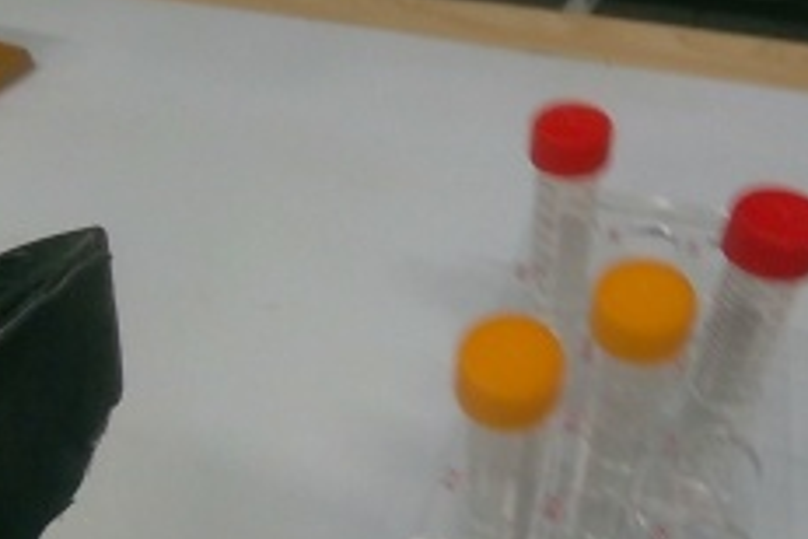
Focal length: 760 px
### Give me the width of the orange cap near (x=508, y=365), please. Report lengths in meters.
A grasp on the orange cap near (x=508, y=365) requires a jaw opening of about 0.019 m.

